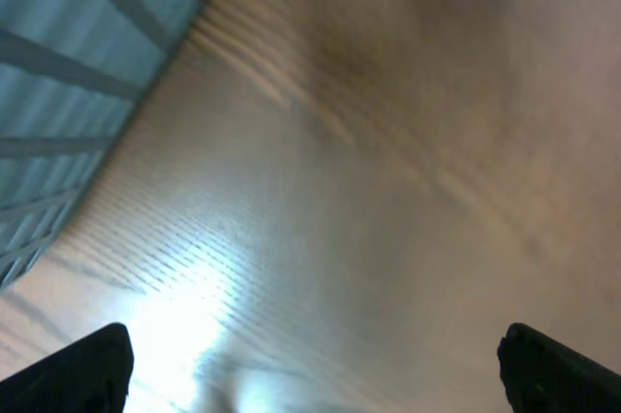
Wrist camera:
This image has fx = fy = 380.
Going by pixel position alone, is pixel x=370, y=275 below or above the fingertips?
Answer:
above
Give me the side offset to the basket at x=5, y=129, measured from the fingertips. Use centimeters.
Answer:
11 cm to the left
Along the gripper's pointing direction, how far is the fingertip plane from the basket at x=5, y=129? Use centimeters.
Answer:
7 cm
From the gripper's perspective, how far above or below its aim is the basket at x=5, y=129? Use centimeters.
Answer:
4 cm up
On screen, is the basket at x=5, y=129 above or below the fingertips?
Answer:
above
